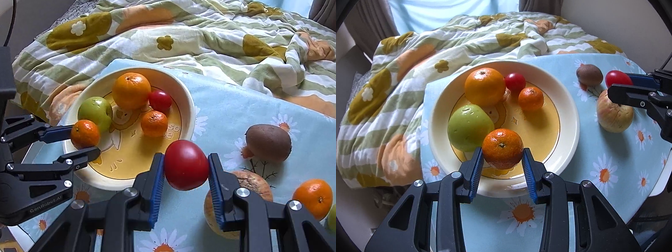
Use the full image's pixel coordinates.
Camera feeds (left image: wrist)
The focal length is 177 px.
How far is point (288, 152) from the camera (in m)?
0.20
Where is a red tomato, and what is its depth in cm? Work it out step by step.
Position in the image: (186, 165)
Edge pixels: (164, 165), (209, 165)
Span in the image = 209 - 164 = 45 px
Actual span: about 2.9 cm
Depth = focal length * actual span / span in the image = 177 * 2.9 / 45 = 11.4 cm
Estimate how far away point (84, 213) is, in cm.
6.1
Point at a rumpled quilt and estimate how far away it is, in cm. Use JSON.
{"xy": [213, 33], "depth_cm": 64.2}
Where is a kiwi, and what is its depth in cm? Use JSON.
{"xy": [267, 143], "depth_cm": 20.1}
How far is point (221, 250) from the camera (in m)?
0.16
